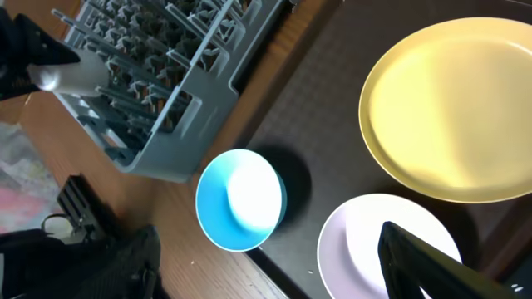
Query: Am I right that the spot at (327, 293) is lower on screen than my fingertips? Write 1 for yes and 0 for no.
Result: 1
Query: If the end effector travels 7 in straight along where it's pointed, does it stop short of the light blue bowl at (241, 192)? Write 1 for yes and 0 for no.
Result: 1
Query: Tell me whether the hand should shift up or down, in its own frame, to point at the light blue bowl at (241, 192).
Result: down
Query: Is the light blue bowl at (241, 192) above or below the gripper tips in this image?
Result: above
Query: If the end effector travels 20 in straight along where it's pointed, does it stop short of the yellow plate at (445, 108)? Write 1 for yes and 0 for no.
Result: 0
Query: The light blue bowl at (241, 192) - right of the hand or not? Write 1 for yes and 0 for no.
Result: 0
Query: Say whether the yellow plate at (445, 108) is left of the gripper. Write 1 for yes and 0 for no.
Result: 0
